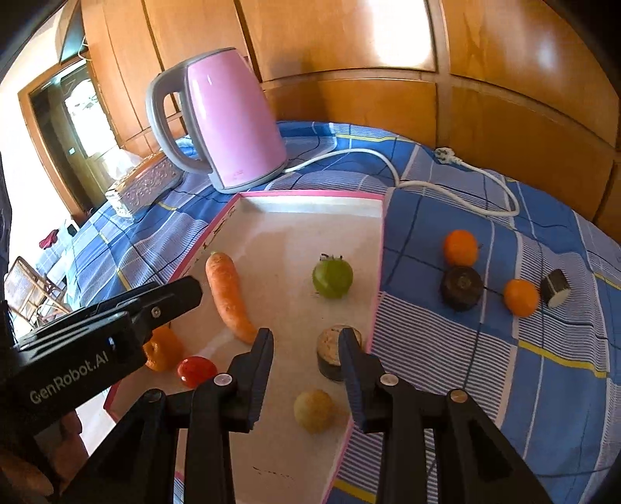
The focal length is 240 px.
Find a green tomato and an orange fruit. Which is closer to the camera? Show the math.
Green tomato: at (333, 277), depth ≈ 18.6 cm
Orange fruit: at (163, 349), depth ≈ 16.0 cm
Comparison: 16.0 < 18.6
Closer to the camera: orange fruit
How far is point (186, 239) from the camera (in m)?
0.31
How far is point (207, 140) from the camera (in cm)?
29.3
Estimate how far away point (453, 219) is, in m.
0.22
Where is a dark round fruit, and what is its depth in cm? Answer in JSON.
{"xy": [462, 288], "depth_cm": 16.5}
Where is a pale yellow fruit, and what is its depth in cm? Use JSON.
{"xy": [313, 411], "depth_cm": 12.3}
